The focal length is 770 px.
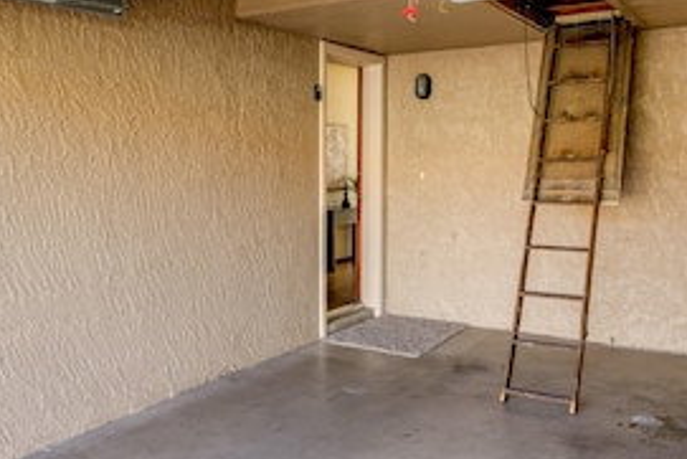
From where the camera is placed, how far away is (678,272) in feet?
18.2

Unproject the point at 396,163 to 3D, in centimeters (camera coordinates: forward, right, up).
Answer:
(636, 40, 55)

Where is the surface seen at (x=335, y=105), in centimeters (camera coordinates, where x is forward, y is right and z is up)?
(679, -10, 111)

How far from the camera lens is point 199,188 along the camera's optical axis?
4356 millimetres

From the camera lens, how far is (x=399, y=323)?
6.20 m

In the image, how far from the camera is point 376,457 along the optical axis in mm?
3590

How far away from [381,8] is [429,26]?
0.80 meters

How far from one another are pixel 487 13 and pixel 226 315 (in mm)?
2401

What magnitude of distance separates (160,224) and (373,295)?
2.73 metres

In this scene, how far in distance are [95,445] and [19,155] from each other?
55.4 inches

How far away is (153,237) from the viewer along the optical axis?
4038 millimetres

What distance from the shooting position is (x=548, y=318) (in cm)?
596

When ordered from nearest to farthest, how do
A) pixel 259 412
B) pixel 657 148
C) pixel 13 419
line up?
1. pixel 13 419
2. pixel 259 412
3. pixel 657 148

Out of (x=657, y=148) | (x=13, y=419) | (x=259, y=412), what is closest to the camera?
(x=13, y=419)

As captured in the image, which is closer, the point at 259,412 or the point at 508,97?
the point at 259,412

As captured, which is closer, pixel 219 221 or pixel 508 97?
pixel 219 221

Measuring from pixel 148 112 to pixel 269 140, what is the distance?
119 centimetres

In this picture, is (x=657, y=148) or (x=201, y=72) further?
(x=657, y=148)

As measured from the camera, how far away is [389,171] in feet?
21.0

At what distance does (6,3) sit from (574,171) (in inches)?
133

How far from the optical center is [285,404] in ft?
13.9

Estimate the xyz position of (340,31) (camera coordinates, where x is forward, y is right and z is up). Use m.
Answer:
(5.18, -0.04, 1.35)

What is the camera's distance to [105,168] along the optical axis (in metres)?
3.69
